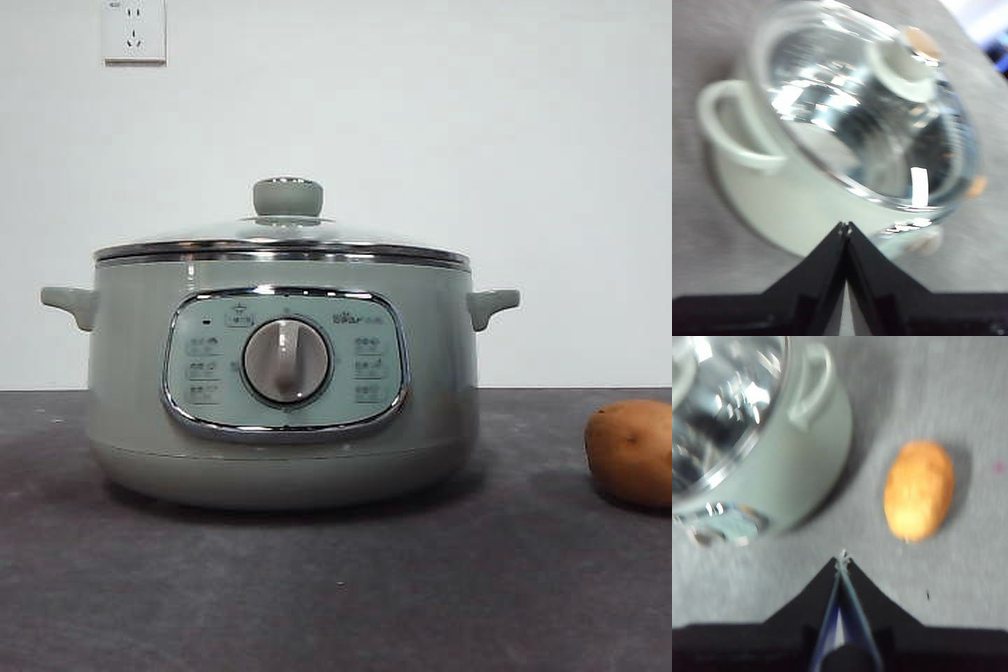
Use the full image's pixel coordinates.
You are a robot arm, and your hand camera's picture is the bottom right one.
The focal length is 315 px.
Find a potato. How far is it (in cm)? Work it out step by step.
Position in the image: (918, 490)
Opposite edges: (908, 542), (929, 439)
Size in pixels = √((929 − 908)² + (542 − 439)²) = 105 px
Physical size ≈ 9.4 cm
Distance = focal length × physical size ÷ size in pixels = 315 × 9.4 ÷ 105 = 28.2 cm
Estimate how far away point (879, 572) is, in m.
0.313
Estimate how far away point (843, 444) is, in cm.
33.9
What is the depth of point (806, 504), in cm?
33.2
